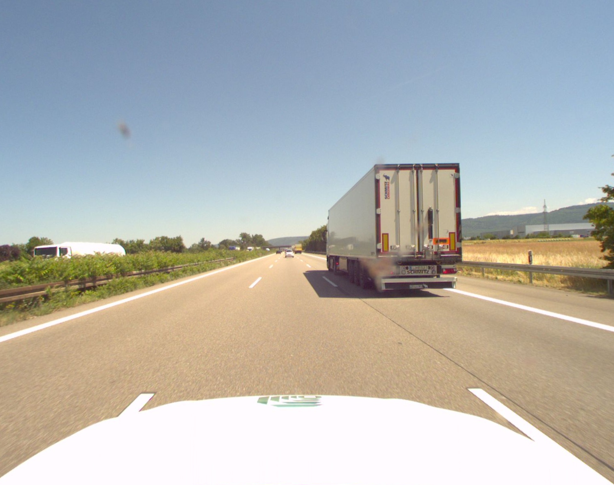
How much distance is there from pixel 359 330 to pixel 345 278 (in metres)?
12.9

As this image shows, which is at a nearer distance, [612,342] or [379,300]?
[612,342]

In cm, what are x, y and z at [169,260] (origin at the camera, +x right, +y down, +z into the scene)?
(-757, 95, 2110)

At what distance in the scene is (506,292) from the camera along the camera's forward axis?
1320 cm

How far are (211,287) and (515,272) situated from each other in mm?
15304

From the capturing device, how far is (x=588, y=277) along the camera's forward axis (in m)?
16.0

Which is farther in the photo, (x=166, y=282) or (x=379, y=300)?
(x=166, y=282)

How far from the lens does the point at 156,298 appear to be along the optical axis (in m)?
12.6

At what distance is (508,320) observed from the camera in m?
8.23

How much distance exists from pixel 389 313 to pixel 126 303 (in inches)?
296

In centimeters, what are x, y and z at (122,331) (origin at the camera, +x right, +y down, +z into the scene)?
(-353, 167, 732)

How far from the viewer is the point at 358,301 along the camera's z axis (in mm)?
11460

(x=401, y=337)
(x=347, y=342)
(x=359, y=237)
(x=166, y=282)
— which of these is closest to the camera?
(x=347, y=342)

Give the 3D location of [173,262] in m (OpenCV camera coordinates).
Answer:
(-7.74, 1.12, 22.13)

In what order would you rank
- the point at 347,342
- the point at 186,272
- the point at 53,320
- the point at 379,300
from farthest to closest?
the point at 186,272 > the point at 379,300 > the point at 53,320 > the point at 347,342

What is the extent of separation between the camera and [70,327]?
7.71 metres

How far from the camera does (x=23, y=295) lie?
9497 millimetres

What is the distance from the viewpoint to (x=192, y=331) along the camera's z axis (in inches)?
288

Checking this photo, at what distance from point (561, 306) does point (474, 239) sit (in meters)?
2.57

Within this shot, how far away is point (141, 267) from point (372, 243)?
34.5ft

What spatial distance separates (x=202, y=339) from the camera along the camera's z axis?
6.75 meters

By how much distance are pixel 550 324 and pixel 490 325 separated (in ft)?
3.73

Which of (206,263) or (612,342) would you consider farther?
(206,263)
